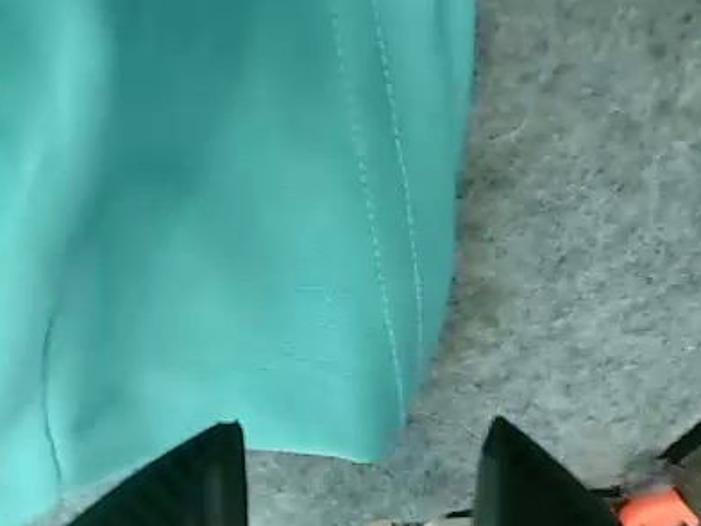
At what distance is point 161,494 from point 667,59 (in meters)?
0.11

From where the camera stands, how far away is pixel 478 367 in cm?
18.8

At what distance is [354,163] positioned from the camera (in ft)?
0.48

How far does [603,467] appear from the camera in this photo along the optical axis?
8.54 inches

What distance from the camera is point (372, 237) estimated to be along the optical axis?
0.509ft

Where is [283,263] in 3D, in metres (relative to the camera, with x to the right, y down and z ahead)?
(-0.012, 0.000, 0.147)

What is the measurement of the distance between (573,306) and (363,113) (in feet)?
0.23

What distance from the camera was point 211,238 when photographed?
141 millimetres

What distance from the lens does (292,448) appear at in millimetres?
181

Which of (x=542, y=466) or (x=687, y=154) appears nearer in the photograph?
(x=542, y=466)

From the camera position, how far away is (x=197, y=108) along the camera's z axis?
0.453 feet

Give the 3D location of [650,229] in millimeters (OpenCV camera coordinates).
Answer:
(61, -7, 173)

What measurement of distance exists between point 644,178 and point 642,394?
63 mm

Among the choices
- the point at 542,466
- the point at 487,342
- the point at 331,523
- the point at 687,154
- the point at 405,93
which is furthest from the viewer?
the point at 331,523

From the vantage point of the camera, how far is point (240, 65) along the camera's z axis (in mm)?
135

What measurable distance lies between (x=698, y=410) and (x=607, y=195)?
76 mm

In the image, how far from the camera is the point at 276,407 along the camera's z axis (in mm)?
170

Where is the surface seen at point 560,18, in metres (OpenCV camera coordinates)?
(0.035, -0.041, 0.142)

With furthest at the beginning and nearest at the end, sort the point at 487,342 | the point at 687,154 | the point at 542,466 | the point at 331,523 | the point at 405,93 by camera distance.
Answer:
the point at 331,523 → the point at 487,342 → the point at 687,154 → the point at 405,93 → the point at 542,466

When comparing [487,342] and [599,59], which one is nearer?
[599,59]

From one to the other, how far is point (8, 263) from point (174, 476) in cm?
5.0

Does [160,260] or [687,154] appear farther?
[687,154]
